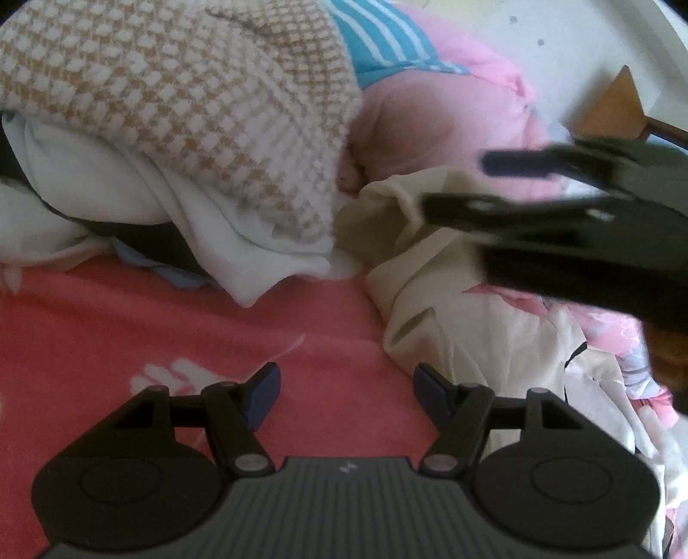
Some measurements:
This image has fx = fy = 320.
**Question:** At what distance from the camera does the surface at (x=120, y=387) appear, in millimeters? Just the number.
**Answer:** 115

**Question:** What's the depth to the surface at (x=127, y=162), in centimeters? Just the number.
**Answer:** 12.3

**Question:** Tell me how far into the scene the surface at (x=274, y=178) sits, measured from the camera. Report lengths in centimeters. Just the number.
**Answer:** 15.5

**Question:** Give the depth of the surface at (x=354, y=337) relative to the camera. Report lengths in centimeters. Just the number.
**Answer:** 22.1

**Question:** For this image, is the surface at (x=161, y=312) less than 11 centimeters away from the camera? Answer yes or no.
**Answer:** No

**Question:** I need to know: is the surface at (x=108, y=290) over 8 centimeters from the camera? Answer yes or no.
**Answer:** Yes

